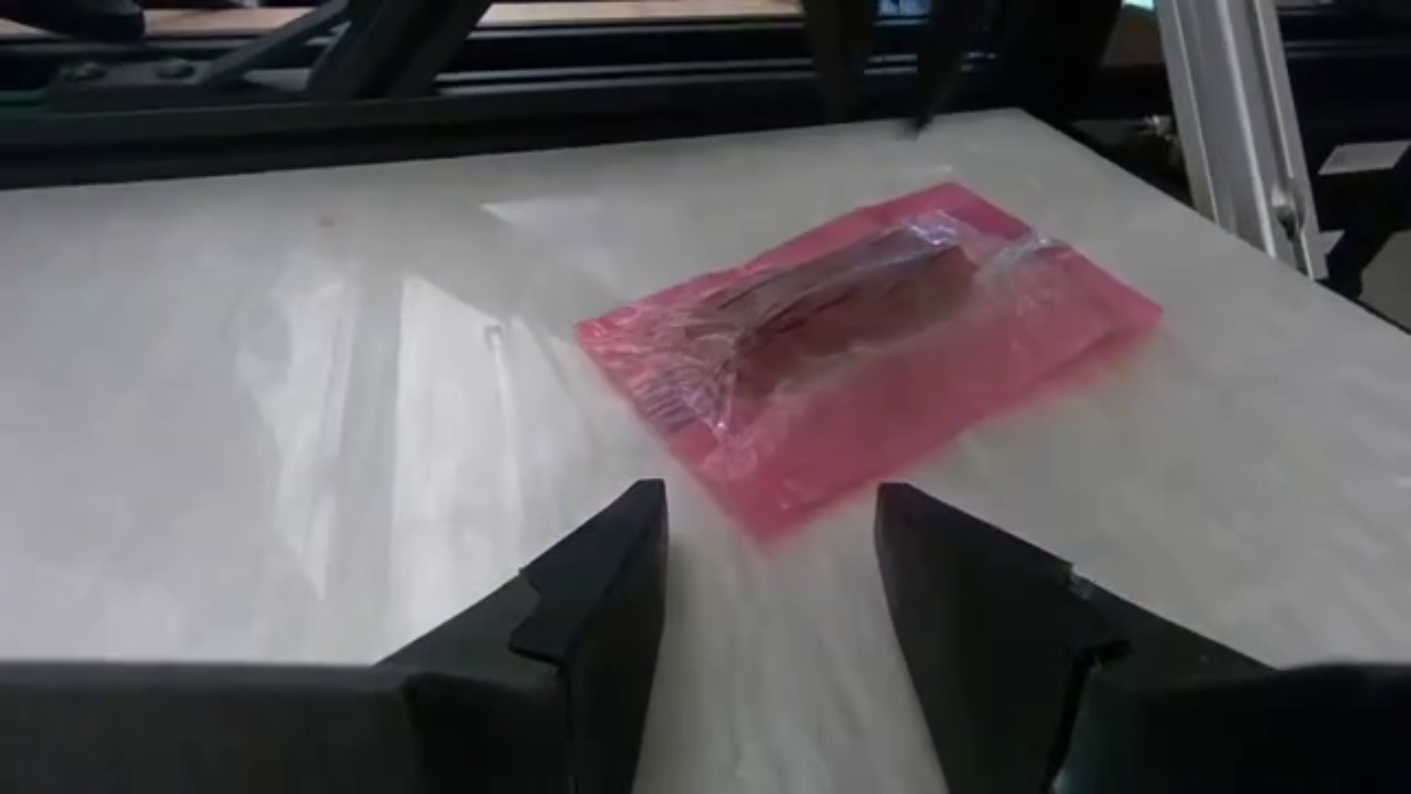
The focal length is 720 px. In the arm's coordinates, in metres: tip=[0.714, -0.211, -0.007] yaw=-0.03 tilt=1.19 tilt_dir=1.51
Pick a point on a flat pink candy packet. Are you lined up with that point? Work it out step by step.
Flat pink candy packet: pixel (869, 331)
Spot straight below the gripper: (770, 567)
Error right in the picture ≈ 0.024 m
Error up in the picture ≈ 0.058 m
Picture right, in the arm's axes = (cos(yaw), sin(yaw)) = (cos(-0.03), sin(-0.03)) = (1.000, -0.030)
Picture up, in the arm's axes = (-sin(yaw), cos(yaw)) = (0.030, 1.000)
Move = error right × picture right + error up × picture up = 0.024 × (1.000, -0.030) + 0.058 × (0.030, 1.000) = (0.026, 0.057) m
Goal = tip + move = (0.714, -0.211) + (0.026, 0.057) = (0.740, -0.154) m
Length of the move = √(0.026² + 0.057²) = 0.063 m
Lined up (within 0.02 m)? 0.063 ≥ 0.02, so no
